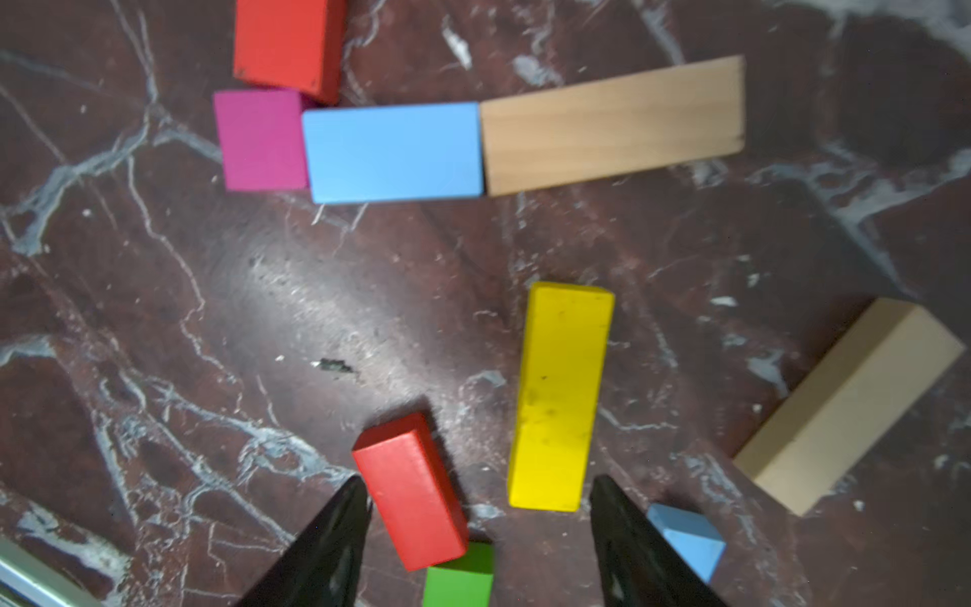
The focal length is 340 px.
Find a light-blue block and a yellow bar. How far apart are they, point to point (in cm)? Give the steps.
Light-blue block: pixel (399, 153), depth ~ 11.9 cm
Yellow bar: pixel (568, 317), depth ~ 13.0 cm
Offset across the image ~ 8.2 cm
Depth offset = 13.0 - 11.9 = 1.1 cm
Straight-line distance = sqrt(offset across the image**2 + depth offset**2) = sqrt(8.2**2 + 1.1**2) = 8.3 cm
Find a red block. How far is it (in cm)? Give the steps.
Pixel: (396, 456)
Opposite edges: (383, 424), (440, 562)
Size in pixels = sqrt((440 - 383)**2 + (562 - 424)**2) = 149 px
Physical size ~ 6.3 cm
Distance = focal length * physical size / size in pixels = 340 * 6.3 / 149 = 14.4 cm
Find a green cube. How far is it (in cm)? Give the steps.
Pixel: (460, 580)
Opposite edges: (427, 574), (492, 574)
Size in pixels = 492 - 427 = 65 px
Physical size ~ 2.9 cm
Distance = focal length * physical size / size in pixels = 340 * 2.9 / 65 = 15.2 cm
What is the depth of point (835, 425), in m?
0.14
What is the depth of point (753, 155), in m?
0.13
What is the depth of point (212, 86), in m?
0.13
